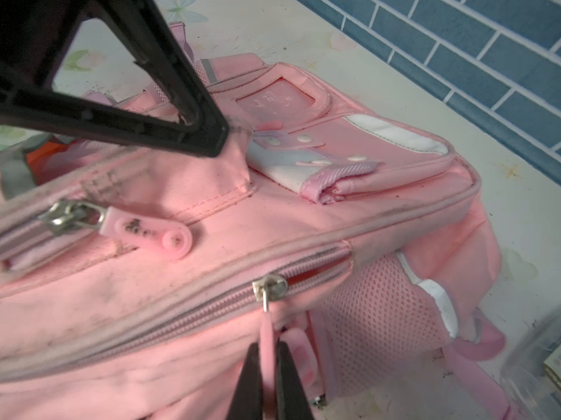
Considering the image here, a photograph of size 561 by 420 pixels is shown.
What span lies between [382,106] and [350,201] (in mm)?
331

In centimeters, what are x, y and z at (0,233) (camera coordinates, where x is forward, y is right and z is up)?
(7.5, -9.7, -0.8)

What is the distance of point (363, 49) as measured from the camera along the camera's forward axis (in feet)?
1.508

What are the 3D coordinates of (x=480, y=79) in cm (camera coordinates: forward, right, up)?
(38.9, 30.1, 18.6)

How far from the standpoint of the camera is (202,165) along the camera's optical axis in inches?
3.95

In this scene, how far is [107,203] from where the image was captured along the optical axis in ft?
0.280

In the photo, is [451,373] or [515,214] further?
[515,214]

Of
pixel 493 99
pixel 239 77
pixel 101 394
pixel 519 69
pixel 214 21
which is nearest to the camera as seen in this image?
pixel 101 394

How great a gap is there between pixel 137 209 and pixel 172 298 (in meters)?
0.036

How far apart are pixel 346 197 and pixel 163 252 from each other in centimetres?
9.2

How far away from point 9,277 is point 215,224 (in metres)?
0.080

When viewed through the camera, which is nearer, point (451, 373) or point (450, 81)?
point (451, 373)

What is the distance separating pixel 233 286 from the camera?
9.2 centimetres

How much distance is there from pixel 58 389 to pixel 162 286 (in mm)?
56

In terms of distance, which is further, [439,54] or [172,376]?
[439,54]

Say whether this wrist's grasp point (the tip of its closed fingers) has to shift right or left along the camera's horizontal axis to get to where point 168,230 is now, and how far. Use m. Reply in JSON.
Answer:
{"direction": "left", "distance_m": 0.038}

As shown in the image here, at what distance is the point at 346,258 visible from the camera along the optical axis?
110mm

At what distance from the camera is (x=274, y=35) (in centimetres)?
45.9

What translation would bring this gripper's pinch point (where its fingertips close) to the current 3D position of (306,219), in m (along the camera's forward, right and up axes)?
(0.014, 0.019, 0.050)

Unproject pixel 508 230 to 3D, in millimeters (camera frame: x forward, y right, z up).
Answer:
(310, 279, -24)

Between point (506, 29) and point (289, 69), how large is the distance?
0.290 meters

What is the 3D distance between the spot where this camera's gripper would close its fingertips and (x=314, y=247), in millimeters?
45

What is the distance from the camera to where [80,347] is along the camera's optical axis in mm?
81

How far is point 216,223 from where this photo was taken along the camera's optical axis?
0.346 ft

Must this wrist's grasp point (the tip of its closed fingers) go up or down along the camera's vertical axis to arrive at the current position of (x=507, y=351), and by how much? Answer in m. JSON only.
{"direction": "down", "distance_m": 0.076}

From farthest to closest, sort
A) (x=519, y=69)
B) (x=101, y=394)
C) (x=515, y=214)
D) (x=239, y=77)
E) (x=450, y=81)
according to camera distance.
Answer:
(x=450, y=81) → (x=519, y=69) → (x=515, y=214) → (x=239, y=77) → (x=101, y=394)

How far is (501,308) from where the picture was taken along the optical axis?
262 millimetres
